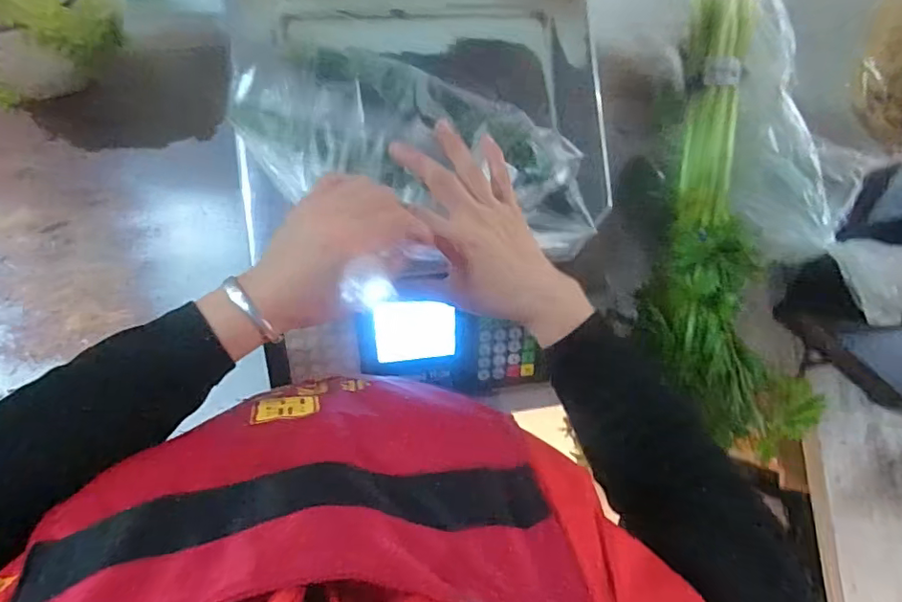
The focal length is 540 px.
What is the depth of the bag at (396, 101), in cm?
45.9
